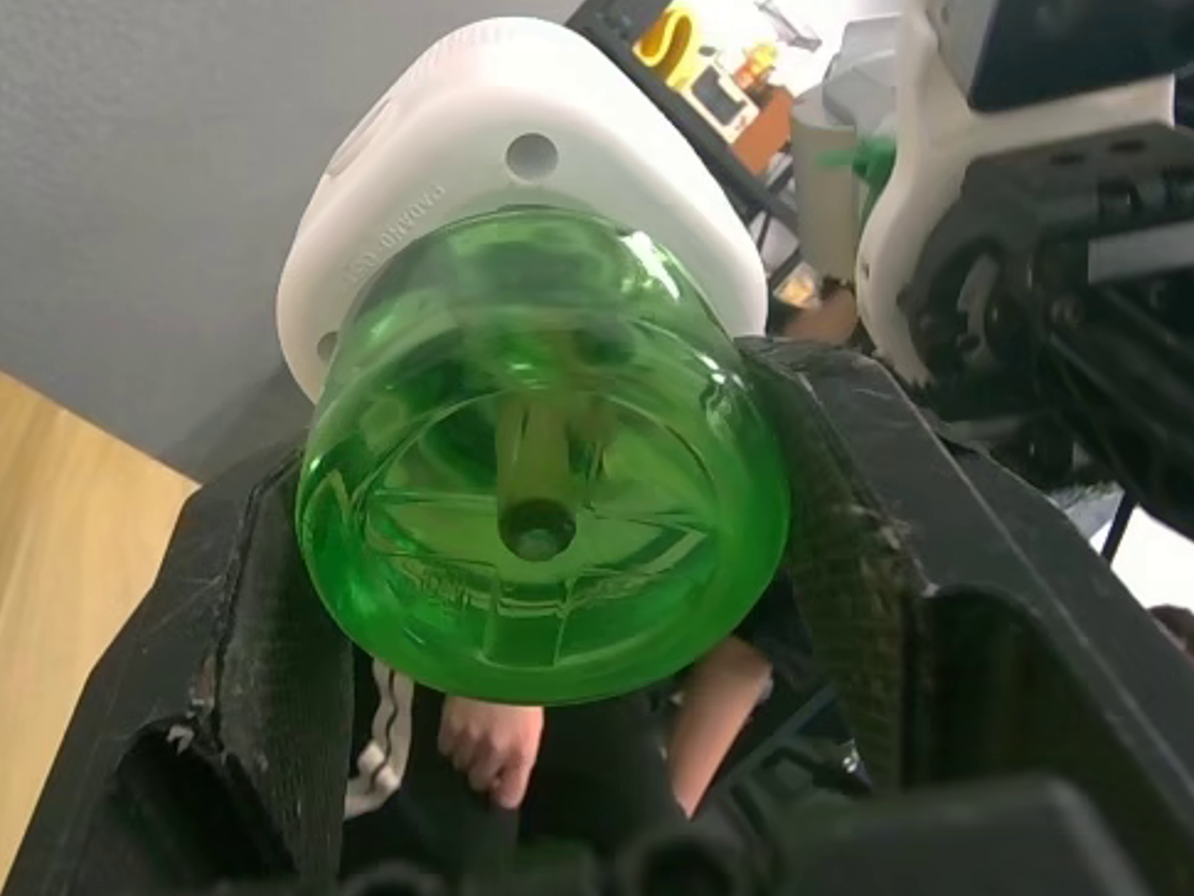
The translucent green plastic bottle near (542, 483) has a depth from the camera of 8.5 centimeters.
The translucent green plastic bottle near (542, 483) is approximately 4.1 centimeters in width.
